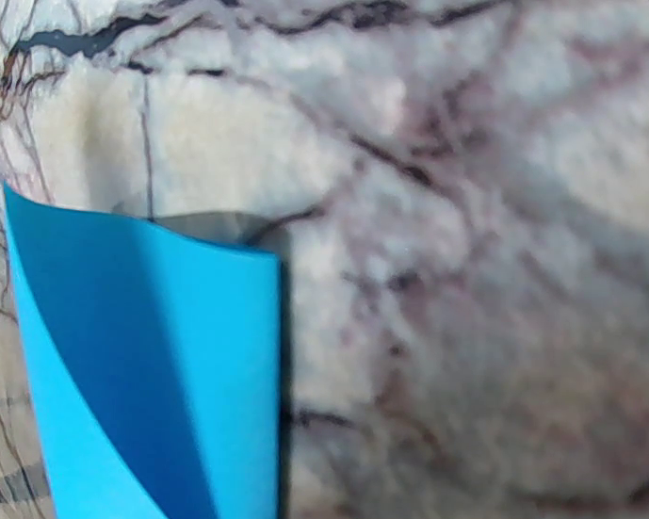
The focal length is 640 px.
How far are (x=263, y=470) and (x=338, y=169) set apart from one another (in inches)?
1.70

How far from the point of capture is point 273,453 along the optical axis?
0.279ft

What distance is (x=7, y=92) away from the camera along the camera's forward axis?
177mm

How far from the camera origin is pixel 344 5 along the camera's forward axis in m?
0.069

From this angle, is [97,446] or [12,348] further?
[12,348]

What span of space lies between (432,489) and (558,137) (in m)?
0.040

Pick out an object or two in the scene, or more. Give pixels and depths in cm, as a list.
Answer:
- paper plane [158,399]: 9.4 cm

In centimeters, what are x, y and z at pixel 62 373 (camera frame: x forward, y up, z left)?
(9.7, -1.9, 4.3)

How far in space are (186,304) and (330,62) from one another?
0.136 ft

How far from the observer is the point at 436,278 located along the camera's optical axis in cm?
6.5

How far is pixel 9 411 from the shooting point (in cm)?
21.8

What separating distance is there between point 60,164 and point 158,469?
0.085m

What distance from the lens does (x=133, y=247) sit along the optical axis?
0.099 meters

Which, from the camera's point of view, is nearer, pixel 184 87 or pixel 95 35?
pixel 184 87

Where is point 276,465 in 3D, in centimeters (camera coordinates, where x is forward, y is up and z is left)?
(8.8, -3.0, 0.6)

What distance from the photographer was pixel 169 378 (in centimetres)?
9.4

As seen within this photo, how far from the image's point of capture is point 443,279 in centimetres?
6.4

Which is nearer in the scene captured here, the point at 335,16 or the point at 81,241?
the point at 335,16
